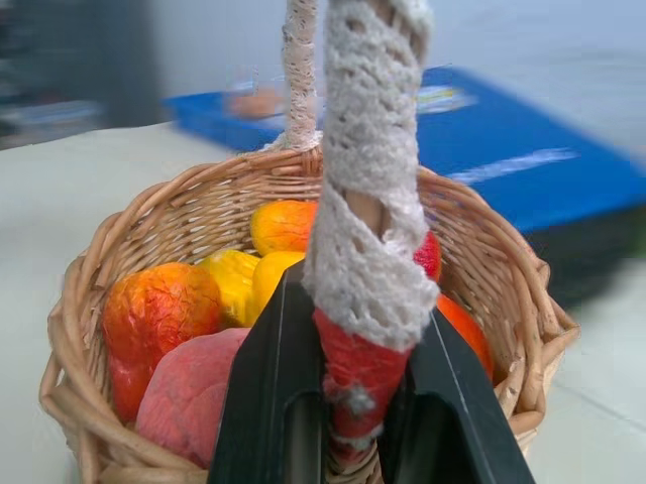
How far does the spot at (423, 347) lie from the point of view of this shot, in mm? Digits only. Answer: 65
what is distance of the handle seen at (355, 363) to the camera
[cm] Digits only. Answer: 5.8
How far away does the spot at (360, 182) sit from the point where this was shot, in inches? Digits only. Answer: 2.3
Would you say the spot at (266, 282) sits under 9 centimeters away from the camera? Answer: no
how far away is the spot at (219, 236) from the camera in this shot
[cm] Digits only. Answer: 25.3
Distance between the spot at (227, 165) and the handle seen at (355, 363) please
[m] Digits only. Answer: 0.209
